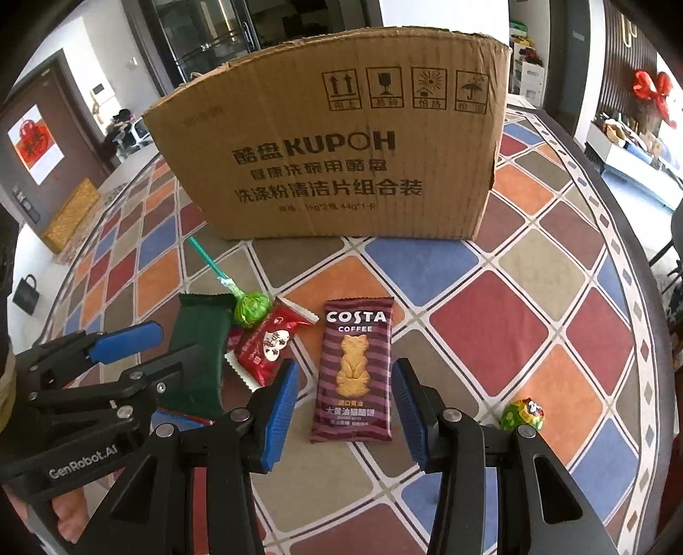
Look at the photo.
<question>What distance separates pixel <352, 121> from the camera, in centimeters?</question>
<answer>11.7 cm</answer>
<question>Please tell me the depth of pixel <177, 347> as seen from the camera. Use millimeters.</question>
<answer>153 mm</answer>
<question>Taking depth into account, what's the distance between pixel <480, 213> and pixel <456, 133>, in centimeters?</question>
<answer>6.6 cm</answer>
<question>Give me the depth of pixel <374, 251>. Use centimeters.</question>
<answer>19.9 cm</answer>
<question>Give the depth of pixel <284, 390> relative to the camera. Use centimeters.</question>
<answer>9.1 cm</answer>
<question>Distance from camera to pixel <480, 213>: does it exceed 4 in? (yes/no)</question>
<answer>yes</answer>
